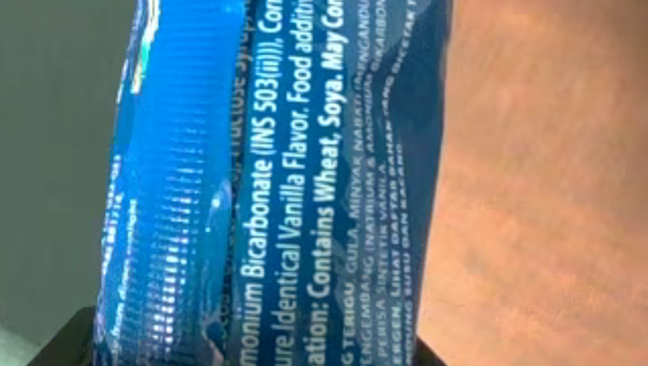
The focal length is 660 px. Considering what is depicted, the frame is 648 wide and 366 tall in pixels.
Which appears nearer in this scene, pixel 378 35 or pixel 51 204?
pixel 378 35

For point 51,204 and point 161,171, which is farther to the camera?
point 51,204

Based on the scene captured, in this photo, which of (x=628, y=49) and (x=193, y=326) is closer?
(x=193, y=326)

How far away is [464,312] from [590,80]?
99 millimetres

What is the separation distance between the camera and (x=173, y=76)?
0.230 feet

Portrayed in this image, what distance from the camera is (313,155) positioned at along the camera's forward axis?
0.232ft

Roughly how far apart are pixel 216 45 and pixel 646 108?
0.738 feet

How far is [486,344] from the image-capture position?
0.881 feet

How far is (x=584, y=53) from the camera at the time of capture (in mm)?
257

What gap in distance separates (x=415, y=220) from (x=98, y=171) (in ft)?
0.608

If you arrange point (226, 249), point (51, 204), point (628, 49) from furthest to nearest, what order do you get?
point (628, 49) > point (51, 204) > point (226, 249)

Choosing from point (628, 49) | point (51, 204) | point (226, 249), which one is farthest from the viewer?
point (628, 49)

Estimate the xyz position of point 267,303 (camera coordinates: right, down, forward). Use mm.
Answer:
(-6, 12, 69)

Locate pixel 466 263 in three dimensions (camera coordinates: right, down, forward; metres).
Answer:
(0.053, 0.030, 0.269)

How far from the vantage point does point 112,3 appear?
10.99 inches

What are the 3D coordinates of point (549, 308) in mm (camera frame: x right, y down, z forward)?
(82, 45, 264)

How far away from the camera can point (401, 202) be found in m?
0.078

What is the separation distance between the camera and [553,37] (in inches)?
10.20

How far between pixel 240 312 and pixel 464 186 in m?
0.209

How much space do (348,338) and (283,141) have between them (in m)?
0.022

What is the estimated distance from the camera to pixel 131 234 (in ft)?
0.233

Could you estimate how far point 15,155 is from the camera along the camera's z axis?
0.242 m
